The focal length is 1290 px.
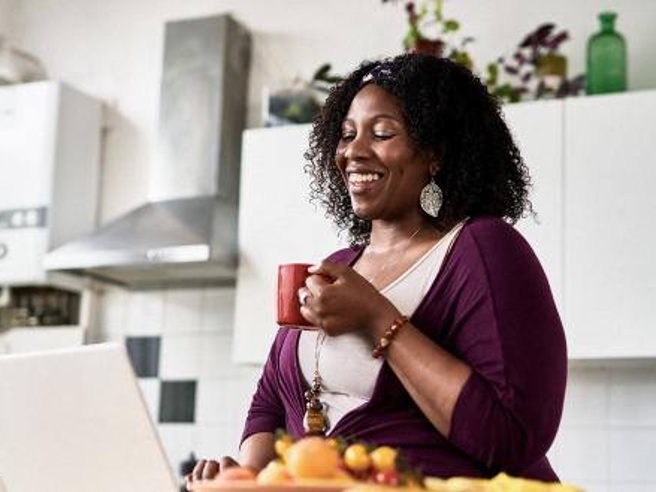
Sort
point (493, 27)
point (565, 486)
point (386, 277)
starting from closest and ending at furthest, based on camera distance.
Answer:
point (565, 486) < point (386, 277) < point (493, 27)

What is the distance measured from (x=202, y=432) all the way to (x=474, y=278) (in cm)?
284

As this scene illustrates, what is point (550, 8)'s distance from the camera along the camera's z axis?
13.0ft

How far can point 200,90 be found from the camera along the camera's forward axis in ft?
13.9

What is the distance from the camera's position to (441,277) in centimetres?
155

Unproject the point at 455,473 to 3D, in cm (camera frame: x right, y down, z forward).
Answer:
(14, 26, 146)

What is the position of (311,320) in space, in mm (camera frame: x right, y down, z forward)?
(-18, 83, 1436)

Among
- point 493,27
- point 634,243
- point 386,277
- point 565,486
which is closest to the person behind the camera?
point 565,486

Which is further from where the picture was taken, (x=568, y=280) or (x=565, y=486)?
(x=568, y=280)

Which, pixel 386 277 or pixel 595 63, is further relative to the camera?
pixel 595 63

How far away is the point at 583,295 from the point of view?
3.42 m

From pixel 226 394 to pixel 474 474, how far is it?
282 centimetres

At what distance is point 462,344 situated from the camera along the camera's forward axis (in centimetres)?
148

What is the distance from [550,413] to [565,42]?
265 centimetres

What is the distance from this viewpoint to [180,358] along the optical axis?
170 inches

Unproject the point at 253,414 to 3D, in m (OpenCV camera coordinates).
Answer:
(-0.10, 0.23, 1.78)

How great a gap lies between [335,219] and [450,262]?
40 centimetres

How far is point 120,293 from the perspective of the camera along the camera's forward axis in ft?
14.7

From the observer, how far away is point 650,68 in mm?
3808

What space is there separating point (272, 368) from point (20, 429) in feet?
1.27

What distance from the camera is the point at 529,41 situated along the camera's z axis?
3.77m

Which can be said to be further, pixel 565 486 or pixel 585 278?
pixel 585 278

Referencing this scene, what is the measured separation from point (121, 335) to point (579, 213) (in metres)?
1.74
